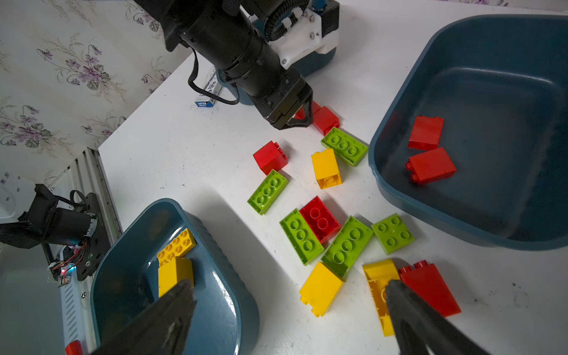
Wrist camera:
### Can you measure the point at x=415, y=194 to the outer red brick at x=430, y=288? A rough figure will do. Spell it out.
ten centimetres

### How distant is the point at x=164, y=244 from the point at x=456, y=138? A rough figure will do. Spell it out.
forty-six centimetres

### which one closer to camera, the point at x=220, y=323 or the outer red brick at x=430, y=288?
the outer red brick at x=430, y=288

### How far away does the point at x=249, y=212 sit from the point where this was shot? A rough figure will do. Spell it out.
thirty-two centimetres

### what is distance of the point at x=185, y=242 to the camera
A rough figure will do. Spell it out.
thirty-two centimetres

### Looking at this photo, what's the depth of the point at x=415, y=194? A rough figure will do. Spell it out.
twenty-four centimetres

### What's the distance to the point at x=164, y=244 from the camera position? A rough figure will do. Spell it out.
thirty-four centimetres

